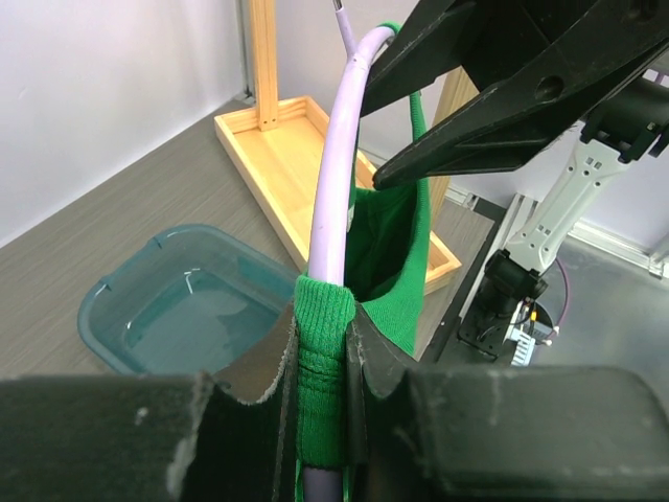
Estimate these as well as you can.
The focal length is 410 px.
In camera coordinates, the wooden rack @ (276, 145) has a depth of 93.2 centimetres.
